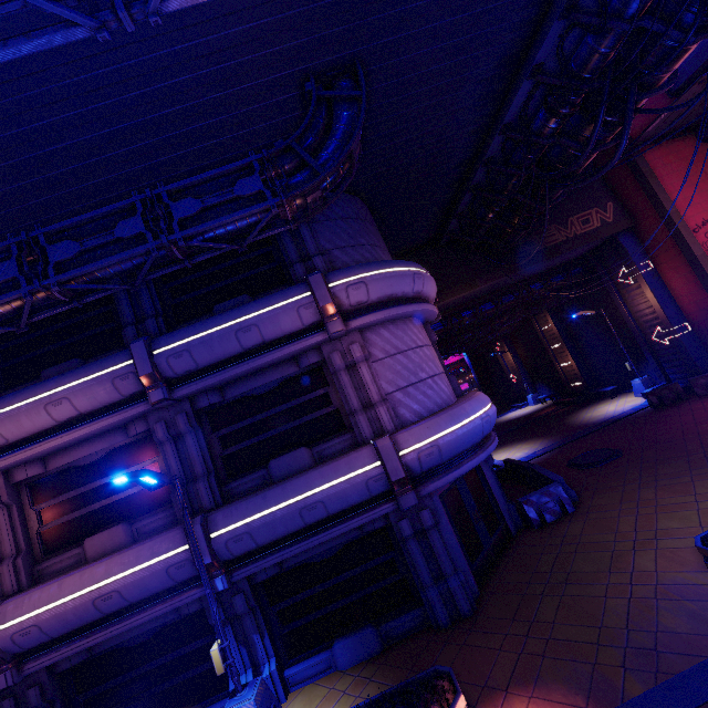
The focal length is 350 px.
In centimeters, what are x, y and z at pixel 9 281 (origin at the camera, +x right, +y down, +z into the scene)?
(-687, -145, 706)

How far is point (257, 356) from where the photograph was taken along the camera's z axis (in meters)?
9.38

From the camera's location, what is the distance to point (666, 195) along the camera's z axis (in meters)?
17.8

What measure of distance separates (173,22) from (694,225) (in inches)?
914

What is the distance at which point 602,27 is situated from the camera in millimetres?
8609

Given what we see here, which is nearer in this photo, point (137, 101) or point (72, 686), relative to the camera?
point (137, 101)

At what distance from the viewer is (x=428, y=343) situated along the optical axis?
11.8 metres

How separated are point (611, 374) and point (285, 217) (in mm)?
26906

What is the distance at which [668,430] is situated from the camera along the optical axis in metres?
14.7

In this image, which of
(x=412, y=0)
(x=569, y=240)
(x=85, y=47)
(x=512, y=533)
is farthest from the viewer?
(x=569, y=240)

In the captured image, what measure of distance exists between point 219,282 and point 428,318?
708cm

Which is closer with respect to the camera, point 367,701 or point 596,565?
point 367,701

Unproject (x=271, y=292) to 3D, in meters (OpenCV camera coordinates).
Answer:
(-2.43, -1.81, 10.45)

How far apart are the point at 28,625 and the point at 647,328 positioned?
2839cm

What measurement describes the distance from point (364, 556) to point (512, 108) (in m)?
13.9

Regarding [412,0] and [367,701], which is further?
[412,0]

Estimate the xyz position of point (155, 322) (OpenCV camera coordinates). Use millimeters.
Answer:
(-5544, -880, 9883)

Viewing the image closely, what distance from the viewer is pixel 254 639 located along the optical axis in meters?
8.58

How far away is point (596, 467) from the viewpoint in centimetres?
1408

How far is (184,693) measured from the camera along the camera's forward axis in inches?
344

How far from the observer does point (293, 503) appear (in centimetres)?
839

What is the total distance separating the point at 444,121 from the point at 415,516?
37.8 ft

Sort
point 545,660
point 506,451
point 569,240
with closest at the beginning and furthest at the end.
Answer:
point 545,660 < point 569,240 < point 506,451
